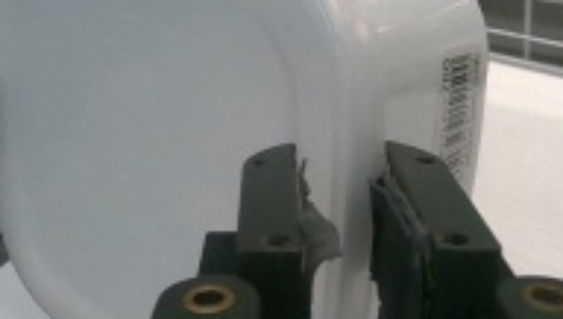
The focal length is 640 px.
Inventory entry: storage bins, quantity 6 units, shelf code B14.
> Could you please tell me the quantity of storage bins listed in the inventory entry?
The entry lists a quantity of 6 units.
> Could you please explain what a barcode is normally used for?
It is normally scanned to identify or track an item.
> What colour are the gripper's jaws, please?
Dark grey or black.
> From this vantage point, how far off is the spot at (244, 89)?
12.7 centimetres
> How far back is the container at pixel (148, 86) relative to the spot at (300, 297), as seen by the camera?
7.9 centimetres
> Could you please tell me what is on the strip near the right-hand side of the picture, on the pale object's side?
A barcode label.
